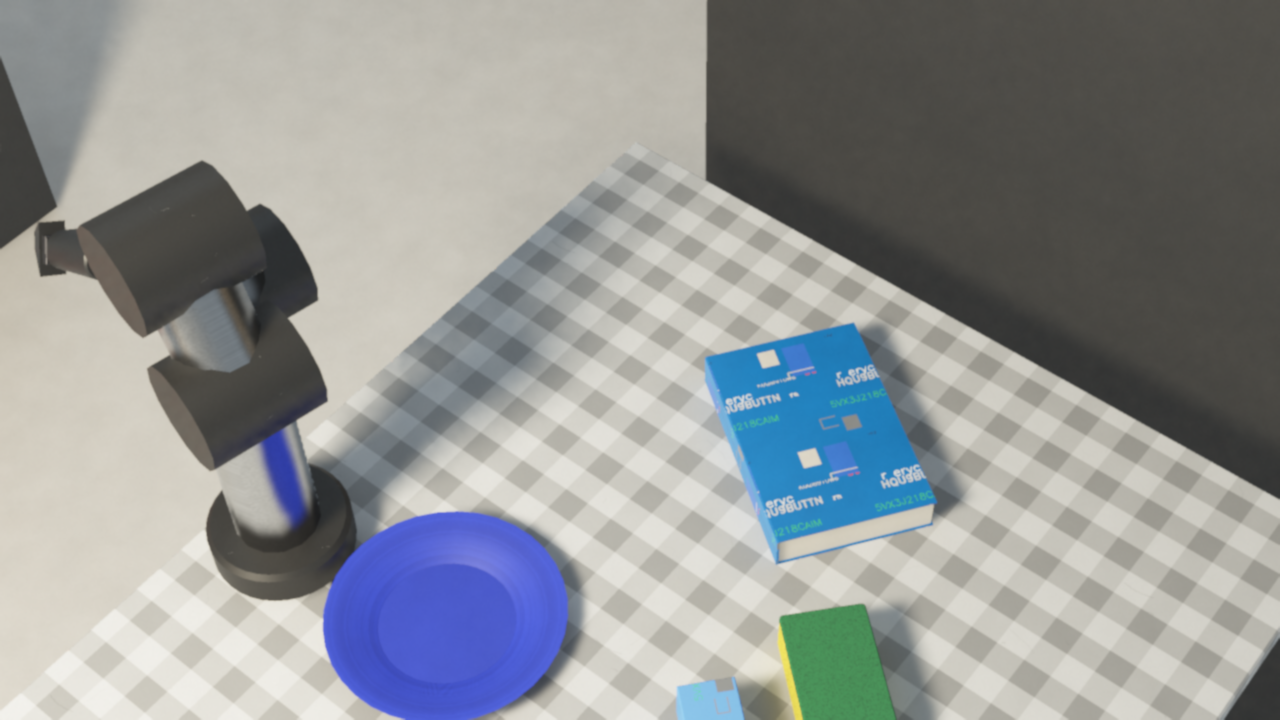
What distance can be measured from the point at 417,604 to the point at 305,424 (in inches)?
38.79

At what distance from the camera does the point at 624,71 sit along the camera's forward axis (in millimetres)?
2777

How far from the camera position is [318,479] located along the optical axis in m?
1.475

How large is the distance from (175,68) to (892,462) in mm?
1670

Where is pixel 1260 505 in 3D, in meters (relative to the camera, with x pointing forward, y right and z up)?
(1.483, 0.484, -0.114)

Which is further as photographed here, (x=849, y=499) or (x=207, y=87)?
(x=207, y=87)

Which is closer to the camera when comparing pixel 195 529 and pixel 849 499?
pixel 849 499

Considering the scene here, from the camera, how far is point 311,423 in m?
2.386

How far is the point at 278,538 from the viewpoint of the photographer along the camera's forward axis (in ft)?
4.654

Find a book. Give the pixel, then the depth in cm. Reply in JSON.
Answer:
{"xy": [818, 443], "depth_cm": 149.1}

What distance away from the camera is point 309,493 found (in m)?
1.416

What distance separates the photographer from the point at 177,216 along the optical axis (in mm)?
1235

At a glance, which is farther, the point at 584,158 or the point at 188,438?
the point at 584,158

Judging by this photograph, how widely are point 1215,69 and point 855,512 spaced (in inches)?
16.77

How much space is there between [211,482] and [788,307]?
986 millimetres

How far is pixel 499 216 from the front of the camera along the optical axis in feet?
8.534

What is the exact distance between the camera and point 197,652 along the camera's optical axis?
142.1 cm

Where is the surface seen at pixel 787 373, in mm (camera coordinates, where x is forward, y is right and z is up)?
(1535, 119, -11)
